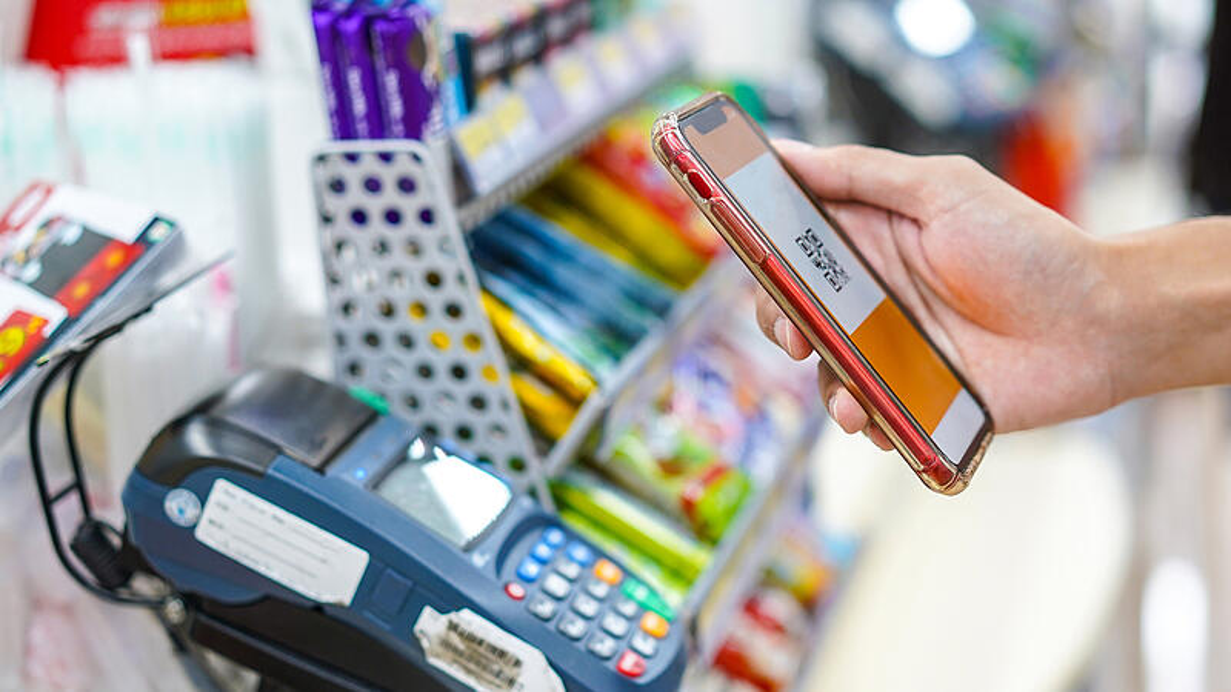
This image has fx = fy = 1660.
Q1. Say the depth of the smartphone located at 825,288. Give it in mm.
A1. 503

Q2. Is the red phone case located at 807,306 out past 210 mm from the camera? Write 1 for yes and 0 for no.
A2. 1

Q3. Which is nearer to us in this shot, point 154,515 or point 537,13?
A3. point 154,515

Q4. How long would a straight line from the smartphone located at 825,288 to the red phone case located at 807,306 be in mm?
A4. 19

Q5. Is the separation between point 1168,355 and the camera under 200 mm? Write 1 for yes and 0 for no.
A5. 0

